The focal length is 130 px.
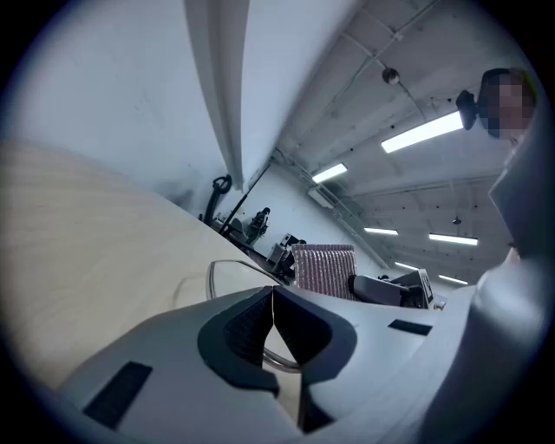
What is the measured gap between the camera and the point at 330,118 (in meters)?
2.12

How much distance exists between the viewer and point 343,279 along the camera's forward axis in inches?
5.59

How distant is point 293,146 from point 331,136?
1174mm

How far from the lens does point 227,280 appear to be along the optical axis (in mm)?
327

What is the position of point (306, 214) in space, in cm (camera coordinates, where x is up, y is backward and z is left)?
(17.9, -464.8, -111.5)

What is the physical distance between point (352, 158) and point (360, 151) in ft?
1.02

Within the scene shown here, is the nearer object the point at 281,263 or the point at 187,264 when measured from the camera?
the point at 187,264

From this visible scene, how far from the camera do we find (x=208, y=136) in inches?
35.88

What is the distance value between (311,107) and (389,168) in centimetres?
214.4

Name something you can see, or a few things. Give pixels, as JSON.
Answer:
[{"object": "bench", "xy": [87, 225]}]

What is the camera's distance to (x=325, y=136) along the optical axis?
8.588ft

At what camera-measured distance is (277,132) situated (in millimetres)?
2458

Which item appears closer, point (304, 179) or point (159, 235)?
point (159, 235)

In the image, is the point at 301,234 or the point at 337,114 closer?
the point at 337,114

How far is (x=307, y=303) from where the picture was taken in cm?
6.8

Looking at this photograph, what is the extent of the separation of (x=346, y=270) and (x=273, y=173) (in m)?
4.63

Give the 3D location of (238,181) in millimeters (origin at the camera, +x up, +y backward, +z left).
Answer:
(864, -2862, 835)

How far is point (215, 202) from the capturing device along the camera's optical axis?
100.6cm
